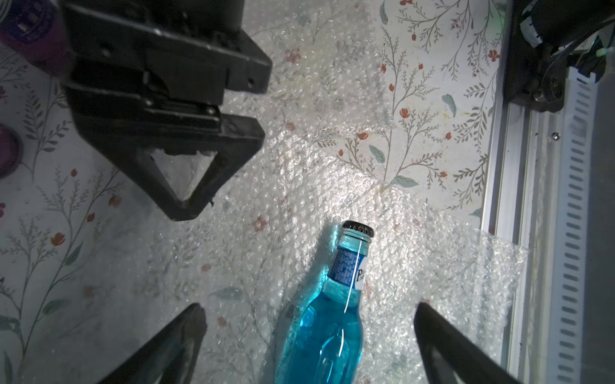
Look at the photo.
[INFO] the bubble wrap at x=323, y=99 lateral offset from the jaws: right 0.02 m
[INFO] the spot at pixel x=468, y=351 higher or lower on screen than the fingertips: lower
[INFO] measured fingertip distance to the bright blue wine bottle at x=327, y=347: 0.09 m
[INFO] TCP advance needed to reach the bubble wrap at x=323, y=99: 0.19 m
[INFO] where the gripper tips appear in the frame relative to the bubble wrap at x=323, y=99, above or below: below
